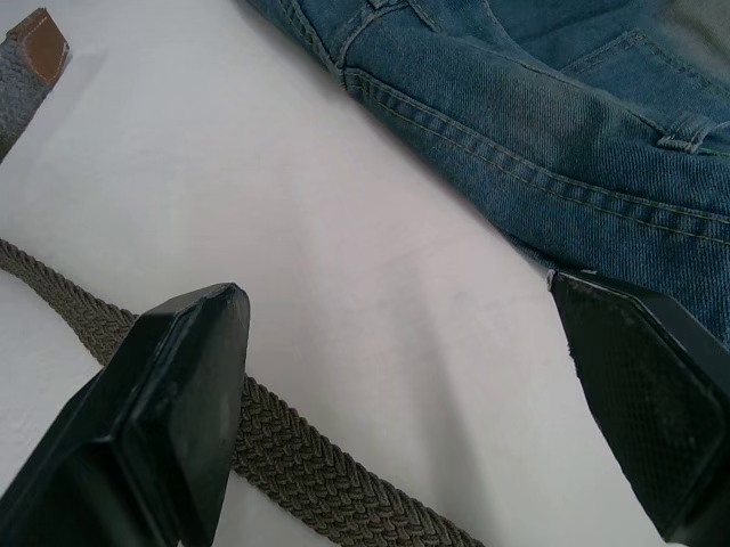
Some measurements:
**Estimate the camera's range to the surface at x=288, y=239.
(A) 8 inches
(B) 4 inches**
A

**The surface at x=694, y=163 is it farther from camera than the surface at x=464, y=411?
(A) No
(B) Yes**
B

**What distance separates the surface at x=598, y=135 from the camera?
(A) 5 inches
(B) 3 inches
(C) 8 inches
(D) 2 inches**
C

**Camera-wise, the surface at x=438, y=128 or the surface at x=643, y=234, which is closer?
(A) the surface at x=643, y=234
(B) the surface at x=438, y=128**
A

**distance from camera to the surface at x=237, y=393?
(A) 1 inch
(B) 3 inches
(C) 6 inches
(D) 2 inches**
B

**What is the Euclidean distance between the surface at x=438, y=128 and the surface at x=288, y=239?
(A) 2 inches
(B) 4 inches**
B

